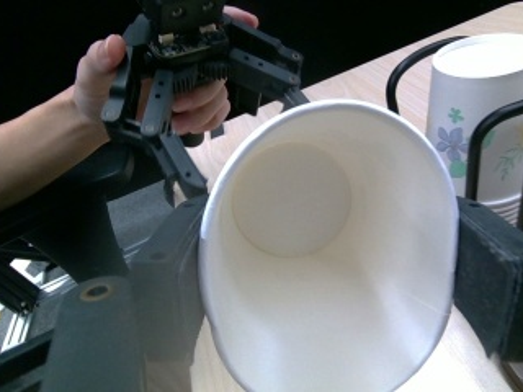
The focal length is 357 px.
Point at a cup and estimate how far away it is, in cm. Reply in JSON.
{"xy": [327, 245], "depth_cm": 14.7}
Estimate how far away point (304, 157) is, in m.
0.126
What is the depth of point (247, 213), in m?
0.135
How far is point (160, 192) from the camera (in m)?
1.710
